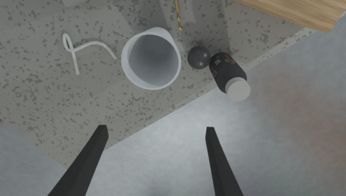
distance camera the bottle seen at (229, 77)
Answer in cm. 26.4 cm
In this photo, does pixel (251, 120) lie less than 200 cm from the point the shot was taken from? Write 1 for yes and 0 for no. 1
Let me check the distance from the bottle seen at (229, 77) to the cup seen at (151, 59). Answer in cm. 13.4 cm
